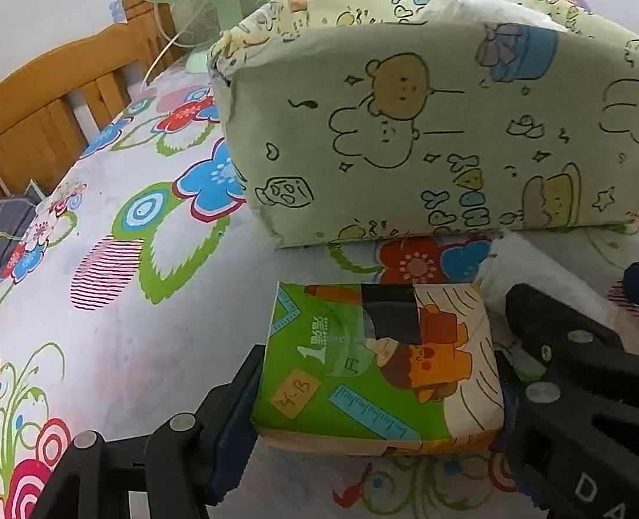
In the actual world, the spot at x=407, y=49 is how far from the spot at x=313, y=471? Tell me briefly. approx 13.6 centimeters
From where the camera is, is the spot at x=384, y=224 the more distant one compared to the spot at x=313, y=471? Yes.
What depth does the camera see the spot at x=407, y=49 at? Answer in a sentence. I'd say 8.9 centimeters.
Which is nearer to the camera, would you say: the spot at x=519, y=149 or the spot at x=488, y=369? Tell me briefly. the spot at x=488, y=369
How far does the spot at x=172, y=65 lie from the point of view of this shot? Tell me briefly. 48.9 centimeters from the camera.
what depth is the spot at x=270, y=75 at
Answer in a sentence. It's roughly 9.8 centimeters from the lens.
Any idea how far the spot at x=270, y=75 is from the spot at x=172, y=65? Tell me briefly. approx 52.1 centimeters
